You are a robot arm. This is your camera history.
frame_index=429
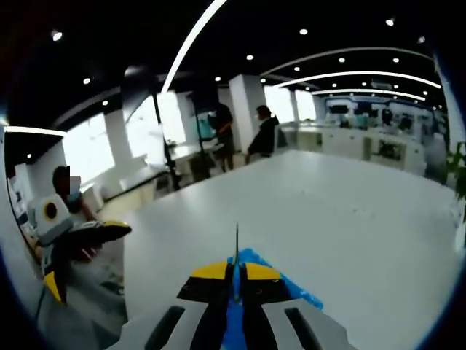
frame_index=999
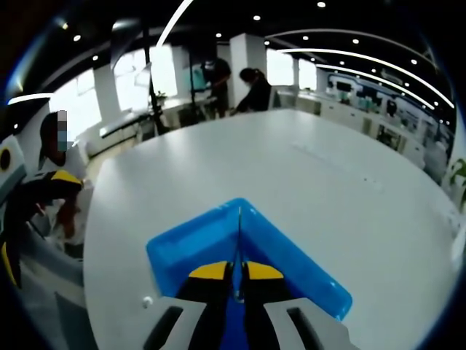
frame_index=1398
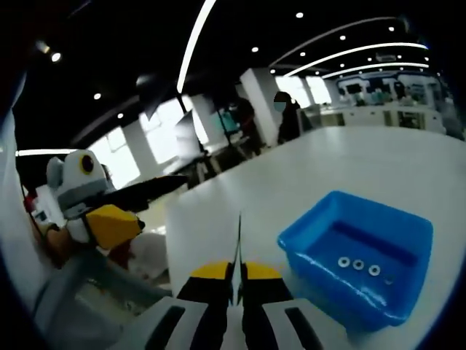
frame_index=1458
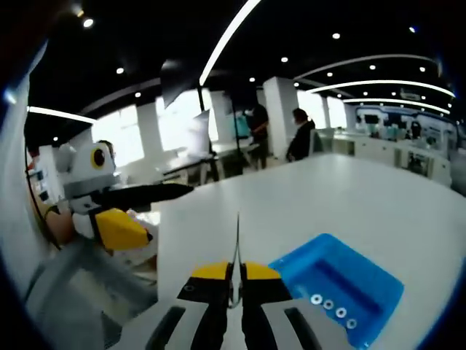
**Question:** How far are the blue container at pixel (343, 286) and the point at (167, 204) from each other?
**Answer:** Approximately 59.8 cm.

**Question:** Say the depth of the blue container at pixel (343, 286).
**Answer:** I'd say 14.8 cm.

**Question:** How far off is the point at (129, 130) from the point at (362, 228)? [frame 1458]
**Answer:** 428.3 cm

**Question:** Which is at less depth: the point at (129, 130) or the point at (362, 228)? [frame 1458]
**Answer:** Pretty sure it's the point at (362, 228).

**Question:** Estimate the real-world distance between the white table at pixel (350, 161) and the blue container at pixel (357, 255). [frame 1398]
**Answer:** Straight line: 33.8 cm.

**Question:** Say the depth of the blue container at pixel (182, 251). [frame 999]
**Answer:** I'd say 16.5 cm.

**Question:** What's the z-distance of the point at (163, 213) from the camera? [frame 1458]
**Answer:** The point at (163, 213) sits about 49.0 cm away.

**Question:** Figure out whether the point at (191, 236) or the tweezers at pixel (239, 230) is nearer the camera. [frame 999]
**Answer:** The point at (191, 236) is nearer the lens.

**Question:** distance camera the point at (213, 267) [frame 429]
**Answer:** 9.0 cm or so.

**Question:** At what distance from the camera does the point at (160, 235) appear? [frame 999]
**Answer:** About 14.4 cm.

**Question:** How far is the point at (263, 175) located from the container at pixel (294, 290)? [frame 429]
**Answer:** The distance is about 61.2 cm.

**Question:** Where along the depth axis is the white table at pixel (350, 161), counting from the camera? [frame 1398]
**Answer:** 36.3 cm.

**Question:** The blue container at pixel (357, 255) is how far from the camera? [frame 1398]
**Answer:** Close to 13.5 cm.

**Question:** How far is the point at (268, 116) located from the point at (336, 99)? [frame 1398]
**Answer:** Just about 352.8 cm.

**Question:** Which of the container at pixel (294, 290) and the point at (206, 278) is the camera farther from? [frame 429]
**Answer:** The container at pixel (294, 290) is more distant.

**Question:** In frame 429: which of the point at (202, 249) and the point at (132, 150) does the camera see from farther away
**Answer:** I think the point at (132, 150).

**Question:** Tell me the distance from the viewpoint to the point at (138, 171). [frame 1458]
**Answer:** It's roughly 342.4 cm from the lens.

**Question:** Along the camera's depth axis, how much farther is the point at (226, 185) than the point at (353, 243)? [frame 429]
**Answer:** It's 45.3 cm deeper.

